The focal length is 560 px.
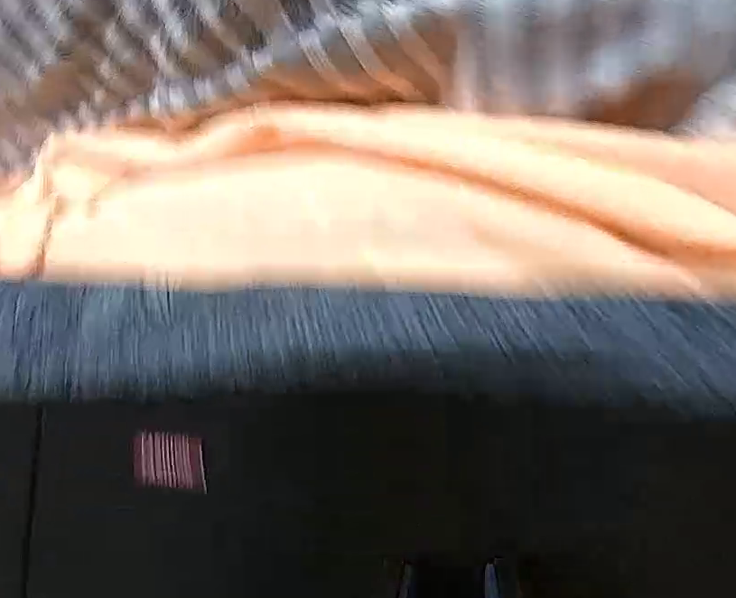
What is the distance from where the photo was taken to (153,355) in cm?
16.4

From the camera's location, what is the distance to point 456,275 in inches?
6.14

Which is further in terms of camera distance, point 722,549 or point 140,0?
point 140,0

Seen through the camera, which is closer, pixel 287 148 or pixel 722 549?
pixel 722 549

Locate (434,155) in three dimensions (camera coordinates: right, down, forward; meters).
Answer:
(0.021, -0.049, 0.184)

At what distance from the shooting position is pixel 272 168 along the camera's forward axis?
204 millimetres

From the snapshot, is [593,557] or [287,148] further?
[287,148]

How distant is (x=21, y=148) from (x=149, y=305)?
0.513ft

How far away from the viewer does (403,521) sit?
0.411 feet

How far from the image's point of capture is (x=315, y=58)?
192mm

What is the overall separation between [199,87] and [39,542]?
0.584ft

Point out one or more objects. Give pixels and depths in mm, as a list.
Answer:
- dark pants (536,502): 122 mm
- peach sheet (446,213): 173 mm
- small pink label (168,462): 145 mm
- ribbed waistband (446,349): 145 mm

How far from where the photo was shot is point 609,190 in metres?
0.162

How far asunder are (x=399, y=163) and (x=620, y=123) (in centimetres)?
7.9

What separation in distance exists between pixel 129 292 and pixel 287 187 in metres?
0.066

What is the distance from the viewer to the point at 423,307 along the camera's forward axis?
153mm

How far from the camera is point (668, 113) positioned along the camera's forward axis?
169mm

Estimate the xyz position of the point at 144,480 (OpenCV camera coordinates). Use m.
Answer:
(-0.065, 0.048, 0.144)
